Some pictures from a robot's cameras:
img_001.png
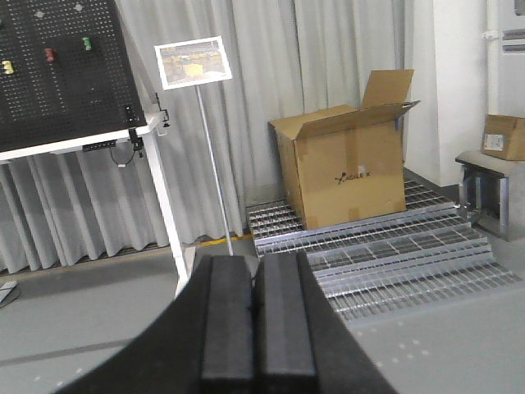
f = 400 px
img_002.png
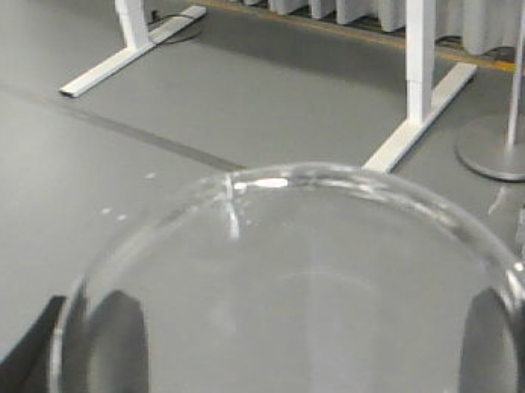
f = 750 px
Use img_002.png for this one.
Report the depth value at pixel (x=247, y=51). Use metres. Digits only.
2.47
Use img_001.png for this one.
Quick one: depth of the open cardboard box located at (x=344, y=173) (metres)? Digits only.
1.86
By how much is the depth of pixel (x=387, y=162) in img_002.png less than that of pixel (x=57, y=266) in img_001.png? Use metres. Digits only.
0.62
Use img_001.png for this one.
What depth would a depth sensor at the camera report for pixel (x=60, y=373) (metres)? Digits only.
1.58
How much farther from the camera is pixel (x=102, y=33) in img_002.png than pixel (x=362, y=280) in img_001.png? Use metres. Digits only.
0.96
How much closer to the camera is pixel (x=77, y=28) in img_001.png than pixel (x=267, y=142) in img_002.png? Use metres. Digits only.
0.55
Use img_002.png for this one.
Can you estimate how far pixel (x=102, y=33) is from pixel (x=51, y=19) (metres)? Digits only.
0.28
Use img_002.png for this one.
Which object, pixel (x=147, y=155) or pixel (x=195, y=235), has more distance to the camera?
pixel (x=147, y=155)
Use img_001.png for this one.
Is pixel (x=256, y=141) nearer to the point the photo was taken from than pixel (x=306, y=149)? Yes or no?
No.
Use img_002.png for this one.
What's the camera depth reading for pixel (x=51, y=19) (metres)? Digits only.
2.83
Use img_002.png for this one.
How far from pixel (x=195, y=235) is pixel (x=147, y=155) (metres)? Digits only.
1.94
